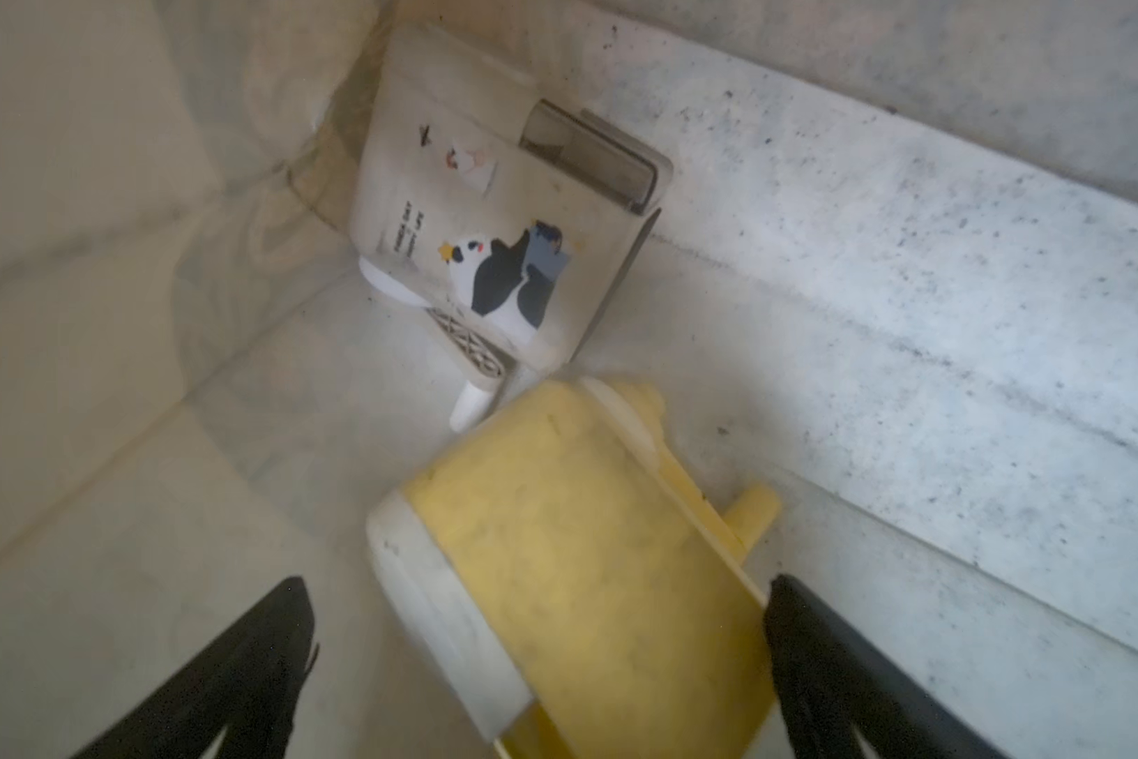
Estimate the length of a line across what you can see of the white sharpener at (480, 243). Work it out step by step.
True span: about 8.0 cm
Edges: (359, 172), (601, 314)
Span in pixels = sqrt((601 - 359)^2 + (314 - 172)^2) = 281 px
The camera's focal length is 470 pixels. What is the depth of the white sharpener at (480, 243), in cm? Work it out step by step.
Depth = focal length * true span / span in pixels = 470 * 8.0 / 281 = 13.4 cm
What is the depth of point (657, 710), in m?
0.083
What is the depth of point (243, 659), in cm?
7.5
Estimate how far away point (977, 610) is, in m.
0.138
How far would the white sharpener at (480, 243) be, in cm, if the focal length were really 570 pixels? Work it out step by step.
Depth = focal length * true span / span in pixels = 570 * 8.0 / 281 = 16.2 cm
